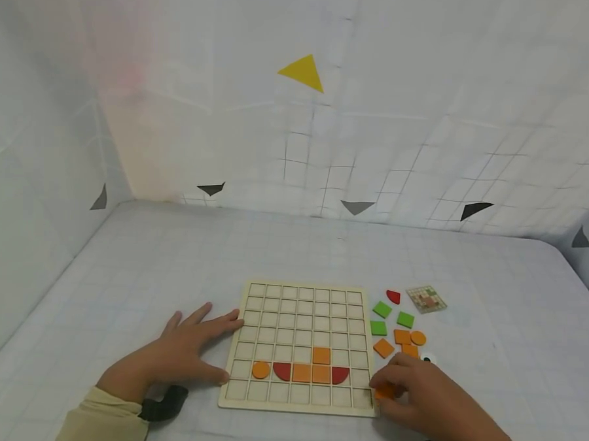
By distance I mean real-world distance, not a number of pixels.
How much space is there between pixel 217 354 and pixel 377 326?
10.25 inches

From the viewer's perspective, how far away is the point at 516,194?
0.635 m

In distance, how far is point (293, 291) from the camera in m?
0.555

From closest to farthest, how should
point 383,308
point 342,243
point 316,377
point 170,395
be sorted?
point 170,395, point 316,377, point 383,308, point 342,243

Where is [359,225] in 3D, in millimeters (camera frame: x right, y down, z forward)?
(150, 13, 715)

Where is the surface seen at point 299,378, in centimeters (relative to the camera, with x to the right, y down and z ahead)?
(0.7, 25.0, 44.0)

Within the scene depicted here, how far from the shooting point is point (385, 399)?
393 mm

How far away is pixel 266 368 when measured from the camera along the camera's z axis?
451 mm

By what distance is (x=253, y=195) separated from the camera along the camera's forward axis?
0.692m

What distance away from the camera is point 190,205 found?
722mm

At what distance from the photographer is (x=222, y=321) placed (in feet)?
1.601

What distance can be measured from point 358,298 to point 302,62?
0.435m

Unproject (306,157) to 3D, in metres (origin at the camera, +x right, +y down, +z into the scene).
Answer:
(0.024, -0.134, 0.598)

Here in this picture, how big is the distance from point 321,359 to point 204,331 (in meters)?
0.180

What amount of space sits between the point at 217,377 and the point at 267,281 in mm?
194

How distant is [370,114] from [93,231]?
572 mm

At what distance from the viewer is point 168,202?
72.9cm

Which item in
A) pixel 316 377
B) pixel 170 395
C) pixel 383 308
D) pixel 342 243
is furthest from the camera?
pixel 342 243

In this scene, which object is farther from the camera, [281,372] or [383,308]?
[383,308]

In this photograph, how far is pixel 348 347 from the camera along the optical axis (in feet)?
1.585

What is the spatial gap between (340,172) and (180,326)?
0.415 metres

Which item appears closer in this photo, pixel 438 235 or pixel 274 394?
pixel 274 394

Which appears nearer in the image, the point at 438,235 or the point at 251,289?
the point at 251,289
